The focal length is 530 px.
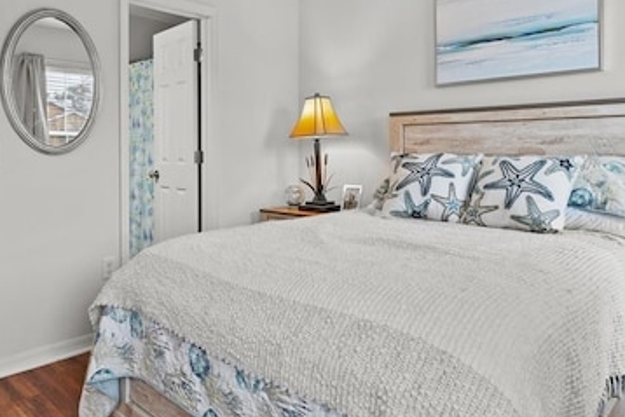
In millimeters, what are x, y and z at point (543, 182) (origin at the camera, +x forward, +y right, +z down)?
(2448, 1021, -126)

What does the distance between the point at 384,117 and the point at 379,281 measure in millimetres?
2338

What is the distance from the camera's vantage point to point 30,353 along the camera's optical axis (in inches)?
110

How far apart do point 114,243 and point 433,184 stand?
6.03ft

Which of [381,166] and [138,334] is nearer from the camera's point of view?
[138,334]

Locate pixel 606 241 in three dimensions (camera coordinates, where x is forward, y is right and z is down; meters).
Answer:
(2.25, 1.17, 0.12)

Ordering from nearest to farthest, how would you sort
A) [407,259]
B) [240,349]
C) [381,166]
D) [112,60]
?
1. [240,349]
2. [407,259]
3. [112,60]
4. [381,166]

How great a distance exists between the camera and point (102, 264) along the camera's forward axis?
3.05m

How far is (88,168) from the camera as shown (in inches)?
115

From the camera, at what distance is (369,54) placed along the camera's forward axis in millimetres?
3732

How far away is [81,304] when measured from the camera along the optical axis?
297 cm

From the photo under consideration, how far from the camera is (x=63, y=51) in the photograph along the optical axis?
2746mm

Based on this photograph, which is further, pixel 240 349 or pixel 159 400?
pixel 159 400

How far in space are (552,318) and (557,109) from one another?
1.83 metres

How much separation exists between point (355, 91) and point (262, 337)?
8.89 feet

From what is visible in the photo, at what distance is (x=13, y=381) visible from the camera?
2625mm

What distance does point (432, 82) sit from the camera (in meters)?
3.41

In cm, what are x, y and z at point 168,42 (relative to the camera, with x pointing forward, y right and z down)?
(393, -111, -128)

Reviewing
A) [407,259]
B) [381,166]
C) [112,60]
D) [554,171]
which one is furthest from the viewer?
[381,166]

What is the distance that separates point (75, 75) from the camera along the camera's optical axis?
280 centimetres

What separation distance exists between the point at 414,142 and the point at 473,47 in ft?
2.22

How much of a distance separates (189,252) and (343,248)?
1.81 feet

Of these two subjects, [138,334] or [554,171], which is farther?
[554,171]
